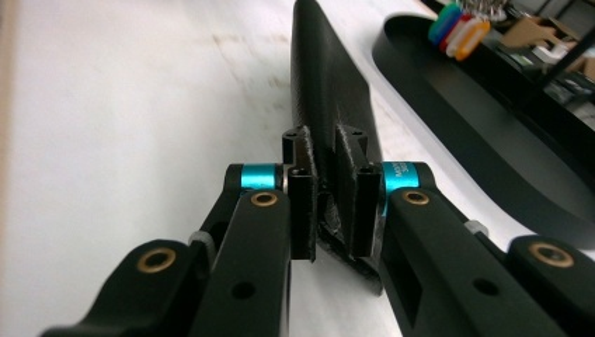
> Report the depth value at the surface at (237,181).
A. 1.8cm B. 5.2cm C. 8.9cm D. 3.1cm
C
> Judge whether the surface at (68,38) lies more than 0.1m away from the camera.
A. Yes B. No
A
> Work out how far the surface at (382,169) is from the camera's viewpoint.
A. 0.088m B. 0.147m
A
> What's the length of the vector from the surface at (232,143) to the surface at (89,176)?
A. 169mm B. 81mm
B
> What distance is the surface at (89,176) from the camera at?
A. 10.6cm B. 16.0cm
B
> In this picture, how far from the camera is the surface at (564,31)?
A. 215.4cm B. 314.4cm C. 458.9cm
A
